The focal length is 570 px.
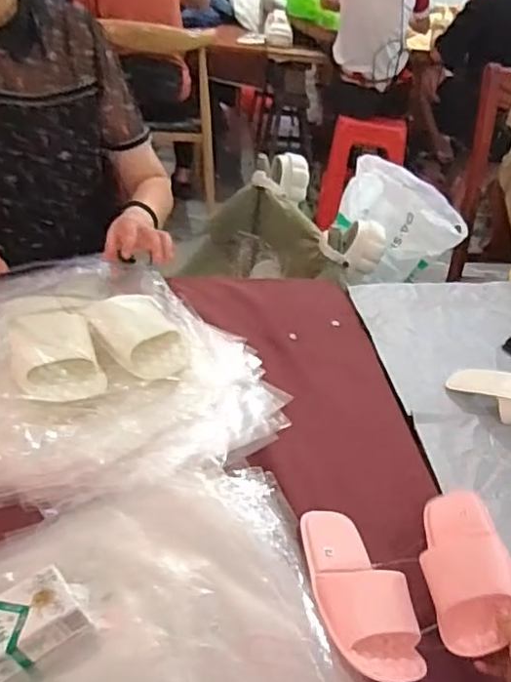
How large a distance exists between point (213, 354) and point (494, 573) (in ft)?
1.69

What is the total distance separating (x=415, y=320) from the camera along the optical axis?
105.5 cm

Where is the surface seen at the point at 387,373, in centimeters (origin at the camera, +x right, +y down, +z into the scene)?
(22.3, 5.9, 93.1)

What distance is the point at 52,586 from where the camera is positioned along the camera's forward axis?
56.3cm

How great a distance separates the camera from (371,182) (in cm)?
136.2

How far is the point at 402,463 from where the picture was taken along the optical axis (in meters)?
0.77

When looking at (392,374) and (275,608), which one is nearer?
(275,608)

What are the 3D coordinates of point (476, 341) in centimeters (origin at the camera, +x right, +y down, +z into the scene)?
(40.2, 0.5, 99.9)

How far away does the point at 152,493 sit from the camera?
68.6 cm

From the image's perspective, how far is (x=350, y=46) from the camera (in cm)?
221.7

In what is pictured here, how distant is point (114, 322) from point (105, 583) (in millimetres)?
393

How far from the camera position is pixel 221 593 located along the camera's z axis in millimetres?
569

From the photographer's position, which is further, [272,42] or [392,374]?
[272,42]

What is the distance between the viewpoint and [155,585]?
0.58 meters

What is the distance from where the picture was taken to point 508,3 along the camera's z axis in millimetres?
2031

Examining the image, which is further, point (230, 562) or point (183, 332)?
point (183, 332)

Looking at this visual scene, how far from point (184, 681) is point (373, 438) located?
16.63 inches

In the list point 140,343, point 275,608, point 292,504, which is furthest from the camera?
point 140,343

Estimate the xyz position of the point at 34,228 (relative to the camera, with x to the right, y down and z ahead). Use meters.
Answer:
(-0.366, -0.170, 1.122)

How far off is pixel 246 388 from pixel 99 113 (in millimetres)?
572

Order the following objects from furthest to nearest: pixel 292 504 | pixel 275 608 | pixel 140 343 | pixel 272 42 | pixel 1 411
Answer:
pixel 272 42 > pixel 140 343 > pixel 1 411 > pixel 292 504 > pixel 275 608

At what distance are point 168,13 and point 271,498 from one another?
6.466 ft

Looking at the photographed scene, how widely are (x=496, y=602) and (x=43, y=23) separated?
3.536 ft
